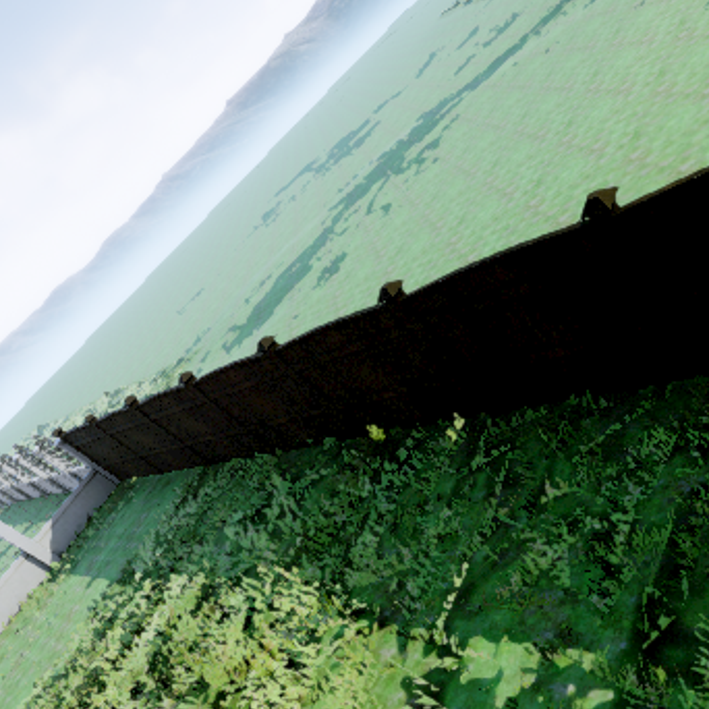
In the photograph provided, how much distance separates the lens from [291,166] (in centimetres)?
6321

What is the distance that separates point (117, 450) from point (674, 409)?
16.9 m

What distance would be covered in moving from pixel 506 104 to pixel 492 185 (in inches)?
252

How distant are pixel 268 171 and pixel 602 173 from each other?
233 feet

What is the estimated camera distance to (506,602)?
6.93m

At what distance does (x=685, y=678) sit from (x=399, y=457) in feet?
19.8

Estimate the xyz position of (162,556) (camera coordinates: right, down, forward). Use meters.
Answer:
(-4.03, 4.37, 15.29)

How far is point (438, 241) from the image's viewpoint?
16.8 m

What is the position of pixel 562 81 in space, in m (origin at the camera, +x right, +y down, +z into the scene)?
(6.24, -8.11, 18.81)

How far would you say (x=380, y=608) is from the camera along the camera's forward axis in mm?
8458

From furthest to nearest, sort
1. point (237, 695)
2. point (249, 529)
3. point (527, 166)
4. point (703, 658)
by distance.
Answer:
point (527, 166) → point (249, 529) → point (237, 695) → point (703, 658)

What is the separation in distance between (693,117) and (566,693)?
1023 centimetres

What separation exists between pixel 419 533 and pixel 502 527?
147 cm

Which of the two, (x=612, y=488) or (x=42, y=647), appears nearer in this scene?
(x=612, y=488)

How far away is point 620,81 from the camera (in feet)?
50.3

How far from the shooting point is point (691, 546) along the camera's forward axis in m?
5.64

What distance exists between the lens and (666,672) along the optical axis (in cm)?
513

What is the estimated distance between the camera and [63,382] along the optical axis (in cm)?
6805

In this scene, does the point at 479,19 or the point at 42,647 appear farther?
the point at 479,19

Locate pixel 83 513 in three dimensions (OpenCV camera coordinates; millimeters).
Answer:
(-8163, 4873, 22091)

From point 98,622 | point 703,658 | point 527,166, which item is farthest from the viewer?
point 527,166

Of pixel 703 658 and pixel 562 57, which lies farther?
pixel 562 57

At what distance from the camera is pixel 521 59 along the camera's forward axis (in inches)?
991
